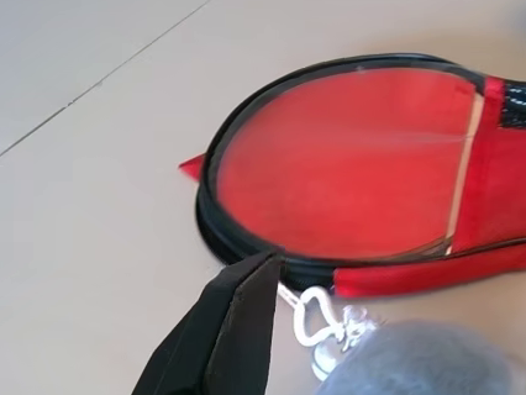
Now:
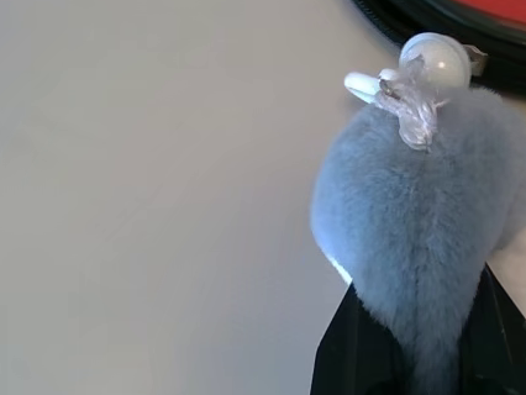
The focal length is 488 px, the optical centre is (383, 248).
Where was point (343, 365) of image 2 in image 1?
on the gripper
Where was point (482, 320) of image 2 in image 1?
on the gripper
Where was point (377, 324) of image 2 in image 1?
on the gripper
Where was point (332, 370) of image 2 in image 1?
on the gripper
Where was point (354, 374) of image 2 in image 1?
on the gripper
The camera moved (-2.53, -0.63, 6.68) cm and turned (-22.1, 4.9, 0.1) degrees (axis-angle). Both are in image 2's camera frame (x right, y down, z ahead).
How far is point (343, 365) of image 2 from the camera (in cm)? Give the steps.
Same point in image 1: it moves with the camera, so can't triangulate
Estimated depth ≈ 8.4 cm
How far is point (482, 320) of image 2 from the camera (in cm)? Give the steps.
Same point in image 1: it moves with the camera, so can't triangulate
Estimated depth ≈ 9.3 cm
